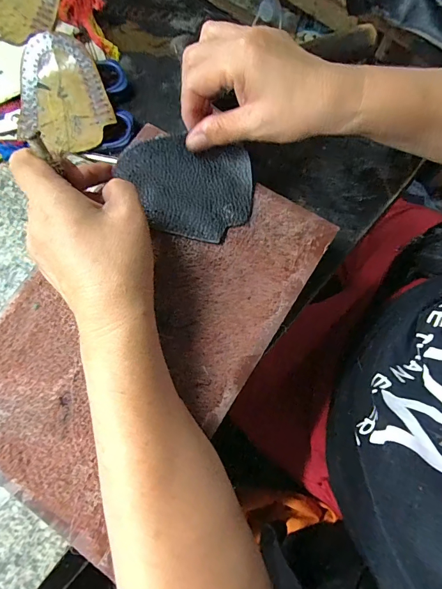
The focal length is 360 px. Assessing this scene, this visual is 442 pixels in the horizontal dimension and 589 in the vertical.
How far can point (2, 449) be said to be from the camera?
9.60 inches

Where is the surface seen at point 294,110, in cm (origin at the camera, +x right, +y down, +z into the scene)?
(4.9, -12.3, 24.0)

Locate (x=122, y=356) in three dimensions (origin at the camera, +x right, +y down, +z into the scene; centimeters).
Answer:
(-5.4, 3.4, 19.6)

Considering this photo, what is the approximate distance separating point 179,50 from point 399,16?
1.278 ft

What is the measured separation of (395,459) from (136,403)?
5.93 inches

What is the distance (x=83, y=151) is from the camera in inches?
12.94

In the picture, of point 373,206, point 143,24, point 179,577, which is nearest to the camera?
point 179,577

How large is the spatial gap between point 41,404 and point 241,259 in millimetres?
176

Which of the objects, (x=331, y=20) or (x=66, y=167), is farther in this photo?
(x=331, y=20)

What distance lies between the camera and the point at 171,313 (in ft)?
0.86

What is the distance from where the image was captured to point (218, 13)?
1.222 feet

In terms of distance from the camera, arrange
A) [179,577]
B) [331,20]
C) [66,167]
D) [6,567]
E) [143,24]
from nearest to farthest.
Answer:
[179,577] < [66,167] < [6,567] < [143,24] < [331,20]

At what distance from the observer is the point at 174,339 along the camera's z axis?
0.26 metres

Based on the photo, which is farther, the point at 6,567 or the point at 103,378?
the point at 6,567

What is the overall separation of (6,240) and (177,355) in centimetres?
18.3

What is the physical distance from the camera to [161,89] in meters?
0.36

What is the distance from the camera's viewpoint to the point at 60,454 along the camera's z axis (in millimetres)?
242

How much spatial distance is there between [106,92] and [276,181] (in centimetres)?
18.2

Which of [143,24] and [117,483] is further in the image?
[143,24]

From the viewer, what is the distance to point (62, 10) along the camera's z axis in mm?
344

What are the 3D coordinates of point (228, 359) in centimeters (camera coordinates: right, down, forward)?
(0.6, 4.6, 25.3)

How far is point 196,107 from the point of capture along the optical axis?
260 millimetres

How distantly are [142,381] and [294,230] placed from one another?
0.16 metres
